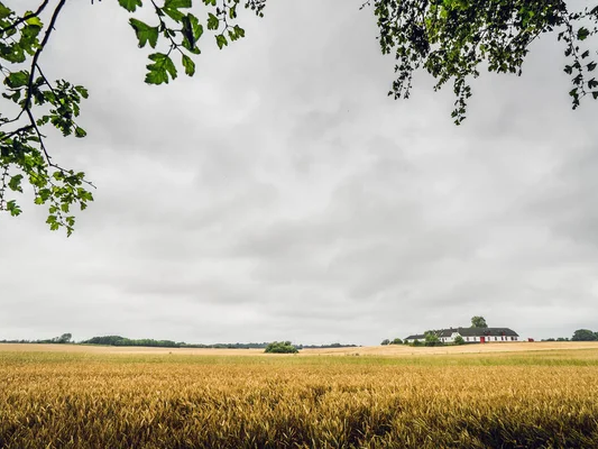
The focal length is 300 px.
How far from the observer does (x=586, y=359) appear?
2525 cm

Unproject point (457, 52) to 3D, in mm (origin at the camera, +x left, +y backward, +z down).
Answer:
(-2921, -5309, -3150)

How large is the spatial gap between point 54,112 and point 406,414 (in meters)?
4.76

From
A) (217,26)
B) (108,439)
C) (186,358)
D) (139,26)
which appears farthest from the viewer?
(186,358)

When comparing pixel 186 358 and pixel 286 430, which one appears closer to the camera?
pixel 286 430

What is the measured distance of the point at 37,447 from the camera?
8.86 ft

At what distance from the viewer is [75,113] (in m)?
3.16

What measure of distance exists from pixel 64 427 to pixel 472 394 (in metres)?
5.19

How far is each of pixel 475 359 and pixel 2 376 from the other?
34164 mm

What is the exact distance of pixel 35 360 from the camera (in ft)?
71.8

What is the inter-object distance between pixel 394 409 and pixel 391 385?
2.57m

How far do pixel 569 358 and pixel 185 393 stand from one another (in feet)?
121

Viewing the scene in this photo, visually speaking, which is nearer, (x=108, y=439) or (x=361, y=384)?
(x=108, y=439)

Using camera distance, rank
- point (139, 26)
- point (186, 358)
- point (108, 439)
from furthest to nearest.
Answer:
point (186, 358) → point (108, 439) → point (139, 26)

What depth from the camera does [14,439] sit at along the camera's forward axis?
9.25 feet

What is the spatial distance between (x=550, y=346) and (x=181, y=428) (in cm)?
9132

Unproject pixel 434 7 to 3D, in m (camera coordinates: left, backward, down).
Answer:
(-2.26, -4.79, -3.57)

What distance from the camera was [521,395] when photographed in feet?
13.9

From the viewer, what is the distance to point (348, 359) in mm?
29397

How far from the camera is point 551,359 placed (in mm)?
25790

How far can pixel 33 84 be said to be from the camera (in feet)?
7.98

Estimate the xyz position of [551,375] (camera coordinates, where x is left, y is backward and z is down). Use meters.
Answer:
(-8.99, -10.09, 5.37)

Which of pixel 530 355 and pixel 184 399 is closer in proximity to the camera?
pixel 184 399
